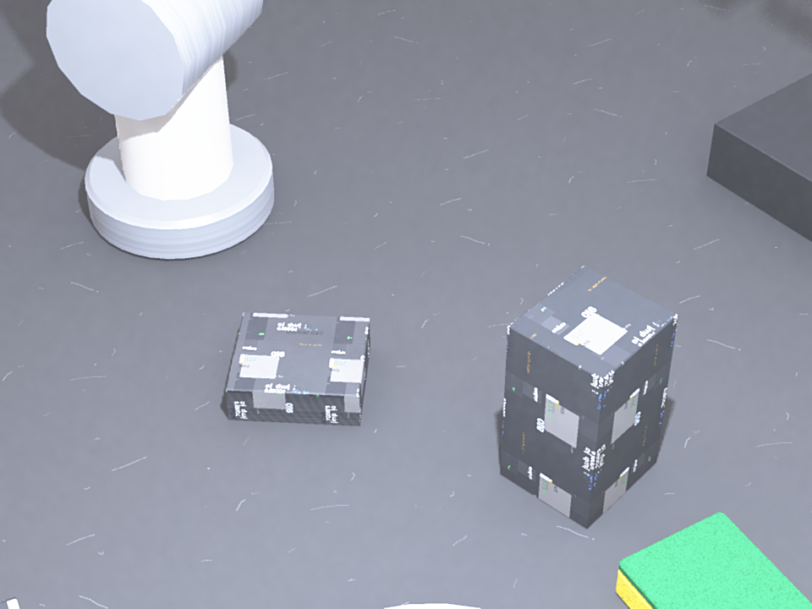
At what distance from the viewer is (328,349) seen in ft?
3.246

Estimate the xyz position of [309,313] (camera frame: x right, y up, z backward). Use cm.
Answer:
(-6.7, -0.6, -105.8)

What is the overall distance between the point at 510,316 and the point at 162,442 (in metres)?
0.255

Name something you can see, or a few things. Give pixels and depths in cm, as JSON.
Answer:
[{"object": "box", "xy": [585, 393], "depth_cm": 84.5}]

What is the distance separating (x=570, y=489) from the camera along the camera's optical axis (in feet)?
2.955

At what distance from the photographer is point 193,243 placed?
109.0cm

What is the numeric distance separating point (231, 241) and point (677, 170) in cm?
34.9

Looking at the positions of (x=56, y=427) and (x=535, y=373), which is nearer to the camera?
(x=535, y=373)

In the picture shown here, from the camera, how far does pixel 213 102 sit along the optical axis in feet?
3.501

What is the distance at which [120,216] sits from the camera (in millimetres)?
1087

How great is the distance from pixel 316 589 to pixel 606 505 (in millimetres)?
181

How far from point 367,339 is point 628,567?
244mm

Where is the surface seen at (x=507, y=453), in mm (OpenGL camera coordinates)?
(61, -90, -927)

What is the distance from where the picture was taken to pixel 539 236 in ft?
3.676

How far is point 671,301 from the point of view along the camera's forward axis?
106.5 cm

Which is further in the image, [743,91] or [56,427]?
[743,91]

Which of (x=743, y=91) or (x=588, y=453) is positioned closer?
(x=588, y=453)

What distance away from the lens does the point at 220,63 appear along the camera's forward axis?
1.065 meters
